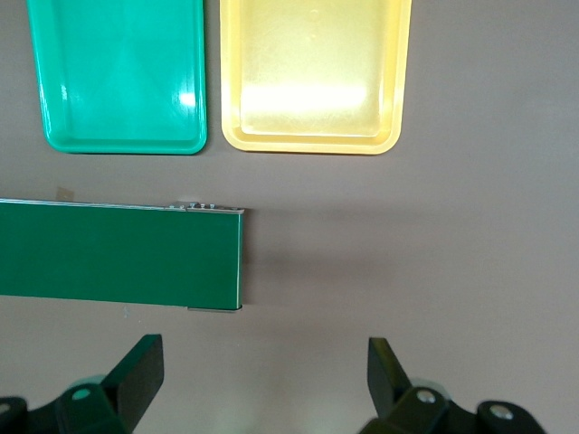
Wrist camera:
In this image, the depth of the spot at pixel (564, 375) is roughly 61.2 cm.
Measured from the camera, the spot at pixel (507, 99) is 52.2 cm away.
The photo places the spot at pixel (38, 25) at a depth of 50.8 cm.
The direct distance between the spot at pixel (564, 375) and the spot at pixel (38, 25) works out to 102.4 cm.
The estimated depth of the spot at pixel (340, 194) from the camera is 56.1 cm.
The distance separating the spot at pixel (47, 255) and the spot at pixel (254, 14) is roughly 47.5 cm.
